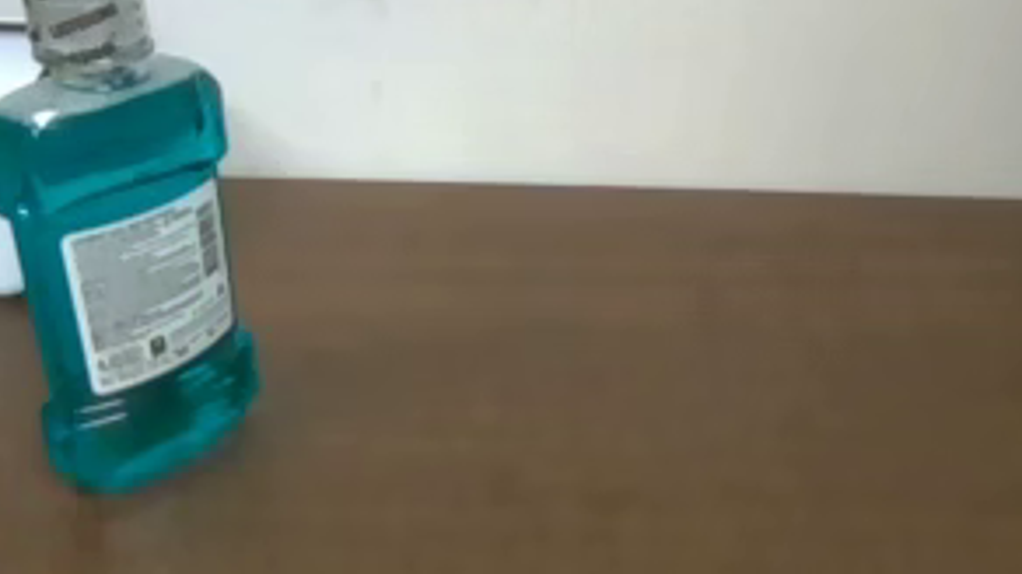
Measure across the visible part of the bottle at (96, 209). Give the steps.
Actual size ~ 6.0 cm
Edge pixels: (13, 221), (214, 194)
Size in pixels = sqrt((214 - 13)**2 + (221 - 194)**2) = 203 px
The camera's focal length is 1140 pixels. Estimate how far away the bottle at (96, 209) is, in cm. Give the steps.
Depth = focal length * actual size / size in pixels = 1140 * 6.0 / 203 = 33.7 cm
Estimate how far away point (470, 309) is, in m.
0.507
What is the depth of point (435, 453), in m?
0.412
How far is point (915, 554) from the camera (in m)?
0.377
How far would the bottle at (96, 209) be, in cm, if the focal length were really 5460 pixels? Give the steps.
Depth = focal length * actual size / size in pixels = 5460 * 6.0 / 203 = 161.4 cm
